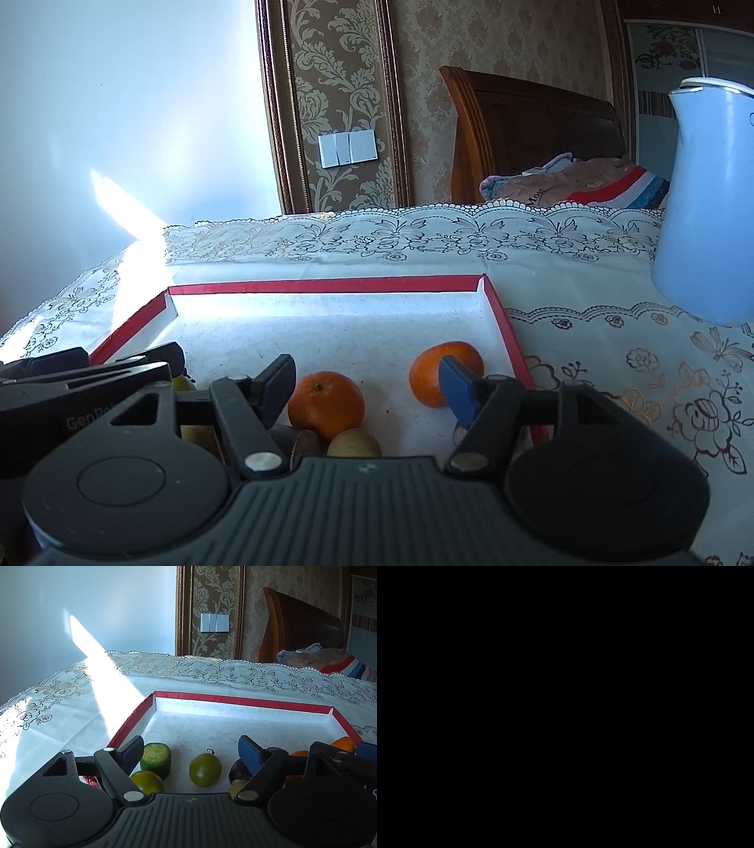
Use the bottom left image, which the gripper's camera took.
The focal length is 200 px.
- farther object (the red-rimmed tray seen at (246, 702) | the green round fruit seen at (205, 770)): The red-rimmed tray
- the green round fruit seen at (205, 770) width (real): 34 mm
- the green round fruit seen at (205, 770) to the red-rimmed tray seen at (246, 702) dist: 152 mm
